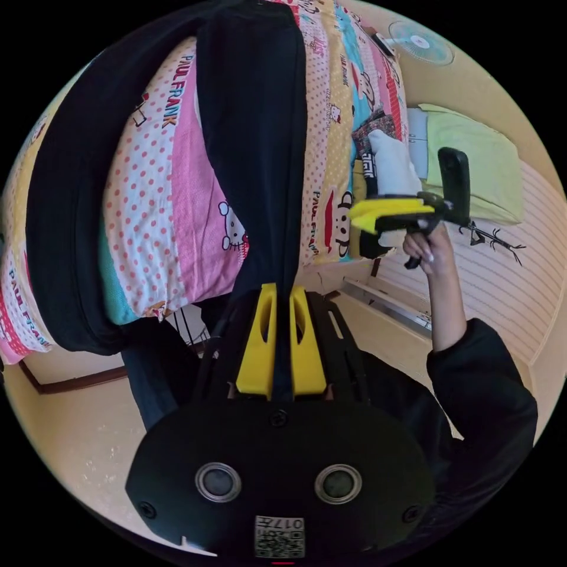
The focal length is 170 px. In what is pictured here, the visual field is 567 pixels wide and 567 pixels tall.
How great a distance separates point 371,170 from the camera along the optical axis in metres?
0.291

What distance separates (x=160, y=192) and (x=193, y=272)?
0.114 m

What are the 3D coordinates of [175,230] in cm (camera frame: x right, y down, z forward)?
(-13.8, -7.3, 16.8)

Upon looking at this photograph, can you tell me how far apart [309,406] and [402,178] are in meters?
0.435

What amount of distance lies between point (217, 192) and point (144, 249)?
116 millimetres

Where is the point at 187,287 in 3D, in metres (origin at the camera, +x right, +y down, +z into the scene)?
(-0.138, -0.003, 0.204)

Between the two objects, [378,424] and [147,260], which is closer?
[378,424]

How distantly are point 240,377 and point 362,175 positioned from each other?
17.43 inches

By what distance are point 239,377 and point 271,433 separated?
2.9 cm

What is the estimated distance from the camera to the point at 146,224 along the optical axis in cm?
14.6

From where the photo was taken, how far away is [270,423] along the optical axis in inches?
1.74

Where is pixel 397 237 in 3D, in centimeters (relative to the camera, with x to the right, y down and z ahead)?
(26.4, -12.4, 33.6)

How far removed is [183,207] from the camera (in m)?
0.164

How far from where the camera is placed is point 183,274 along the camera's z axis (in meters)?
0.194

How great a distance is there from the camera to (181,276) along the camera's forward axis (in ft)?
0.632

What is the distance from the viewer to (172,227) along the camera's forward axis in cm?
16.5

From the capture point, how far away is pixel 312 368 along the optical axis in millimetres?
68

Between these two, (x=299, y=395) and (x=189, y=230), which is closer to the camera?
(x=299, y=395)

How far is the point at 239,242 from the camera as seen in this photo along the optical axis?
22.5 cm

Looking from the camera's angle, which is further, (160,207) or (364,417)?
(160,207)

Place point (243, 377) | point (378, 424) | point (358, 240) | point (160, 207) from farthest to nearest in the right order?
1. point (358, 240)
2. point (160, 207)
3. point (243, 377)
4. point (378, 424)

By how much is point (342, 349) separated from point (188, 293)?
214mm

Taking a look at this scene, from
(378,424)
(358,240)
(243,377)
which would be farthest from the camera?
(358,240)
